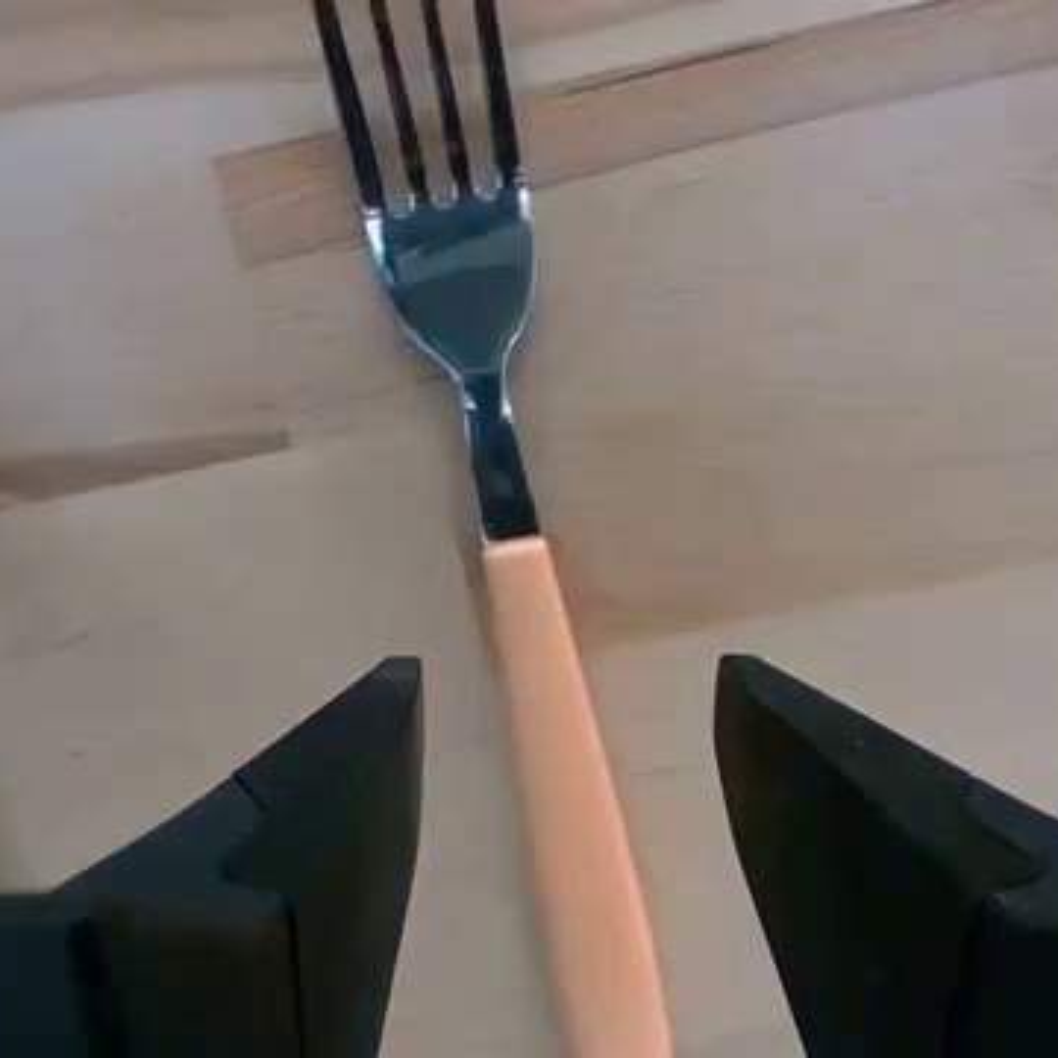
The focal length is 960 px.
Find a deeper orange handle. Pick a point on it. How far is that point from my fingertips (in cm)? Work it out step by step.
Where the fingertips would meet: pixel (582, 705), depth ≈ 11.0 cm
Deeper orange handle: pixel (601, 956), depth ≈ 18.3 cm
Ahead = object depth - fingertip depth = 18.3 - 11.0 = 7.3 cm
Right of the fingertips ≈ 1.0 cm
Down from the fingertips ≈ 6.1 cm
Straight-line distance = sqrt(ahead^2 + right^2 + down^2) = sqrt(7.3^2 + 1.0^2 + 6.1^2) = 9.6 cm
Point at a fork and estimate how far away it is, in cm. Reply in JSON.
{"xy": [451, 245], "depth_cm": 14.4}
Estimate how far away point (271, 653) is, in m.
0.166
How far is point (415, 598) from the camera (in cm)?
16.3
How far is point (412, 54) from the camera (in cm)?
13.7
